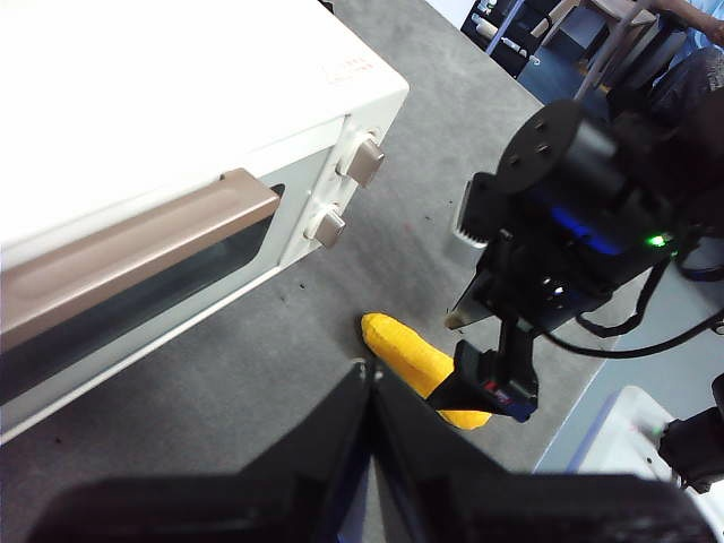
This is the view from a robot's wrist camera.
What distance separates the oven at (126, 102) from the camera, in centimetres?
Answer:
23.4 cm
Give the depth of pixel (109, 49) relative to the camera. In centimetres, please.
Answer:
24.9 cm
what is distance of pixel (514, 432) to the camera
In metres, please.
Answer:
0.468 m
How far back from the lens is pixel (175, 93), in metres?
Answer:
0.250 m
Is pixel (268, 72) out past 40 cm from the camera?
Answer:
No
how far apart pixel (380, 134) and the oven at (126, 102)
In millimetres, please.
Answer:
175 mm
